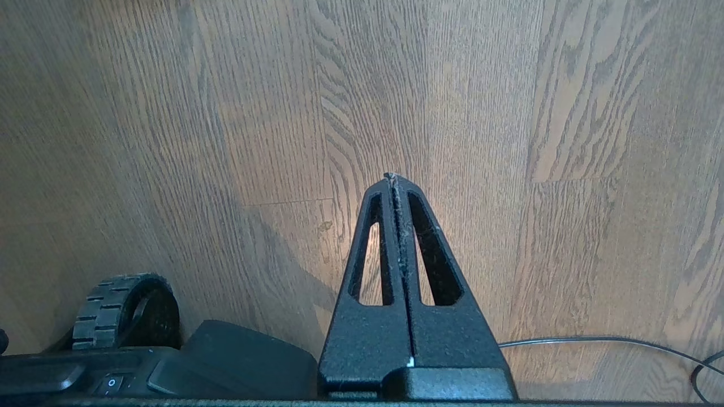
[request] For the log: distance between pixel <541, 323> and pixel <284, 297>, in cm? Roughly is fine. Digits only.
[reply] 39
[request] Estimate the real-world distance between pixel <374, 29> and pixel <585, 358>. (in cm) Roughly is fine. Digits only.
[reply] 59
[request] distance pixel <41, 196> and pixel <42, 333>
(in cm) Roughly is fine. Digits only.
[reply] 25
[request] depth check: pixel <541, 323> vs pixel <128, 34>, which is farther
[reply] pixel <541, 323>
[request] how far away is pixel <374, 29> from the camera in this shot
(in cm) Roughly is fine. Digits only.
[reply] 39
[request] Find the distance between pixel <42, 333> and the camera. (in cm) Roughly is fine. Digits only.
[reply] 58
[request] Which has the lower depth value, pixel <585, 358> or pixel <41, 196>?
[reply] pixel <41, 196>
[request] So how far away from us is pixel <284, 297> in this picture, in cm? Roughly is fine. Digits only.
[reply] 54
